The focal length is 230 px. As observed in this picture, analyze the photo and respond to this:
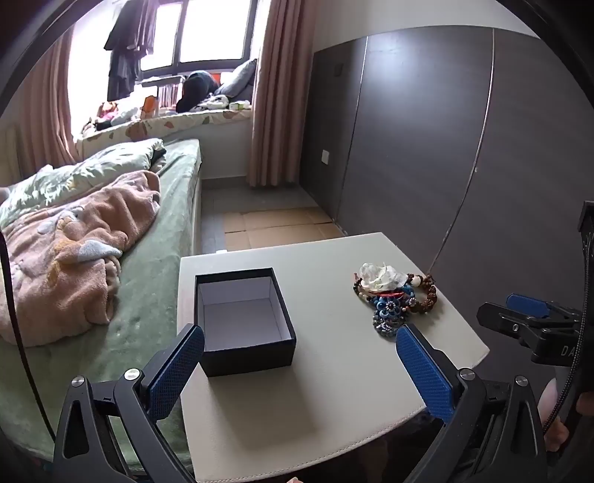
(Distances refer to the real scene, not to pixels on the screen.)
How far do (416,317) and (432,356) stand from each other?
0.284m

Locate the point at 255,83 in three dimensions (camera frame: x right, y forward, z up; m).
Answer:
(-0.302, 1.222, 1.212)

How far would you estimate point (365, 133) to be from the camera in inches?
38.40

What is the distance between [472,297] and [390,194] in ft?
1.795

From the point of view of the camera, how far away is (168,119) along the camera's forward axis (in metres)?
1.221

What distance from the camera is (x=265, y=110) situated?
1.322 meters

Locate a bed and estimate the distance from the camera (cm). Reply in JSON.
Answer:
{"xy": [148, 268], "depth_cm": 34.2}

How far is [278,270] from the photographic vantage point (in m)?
0.380

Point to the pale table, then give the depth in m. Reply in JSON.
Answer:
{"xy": [334, 389], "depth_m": 0.226}

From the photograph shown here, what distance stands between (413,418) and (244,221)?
1304 mm

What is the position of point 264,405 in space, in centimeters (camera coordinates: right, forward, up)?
(-3.7, 20.3, -15.5)

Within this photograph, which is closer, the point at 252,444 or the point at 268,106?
the point at 252,444

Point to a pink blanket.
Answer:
[74, 253]

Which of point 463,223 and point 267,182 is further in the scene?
point 267,182

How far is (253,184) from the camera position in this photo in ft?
5.402

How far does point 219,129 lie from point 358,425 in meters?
1.789

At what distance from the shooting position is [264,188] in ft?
5.840

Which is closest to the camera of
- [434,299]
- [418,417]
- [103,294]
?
[418,417]

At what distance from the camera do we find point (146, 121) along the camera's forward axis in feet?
3.796

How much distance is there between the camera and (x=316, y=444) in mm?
172
